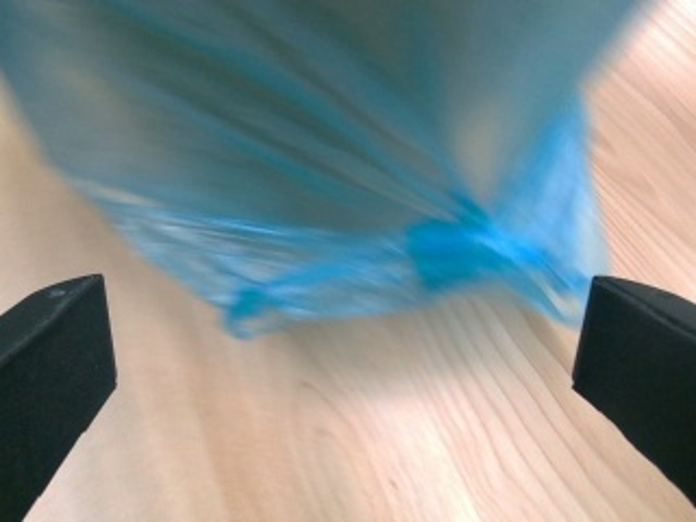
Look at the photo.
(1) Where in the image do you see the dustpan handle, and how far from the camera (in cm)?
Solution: I can't see the dustpan handle here.
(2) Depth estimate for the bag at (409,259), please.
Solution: 23.9 centimetres
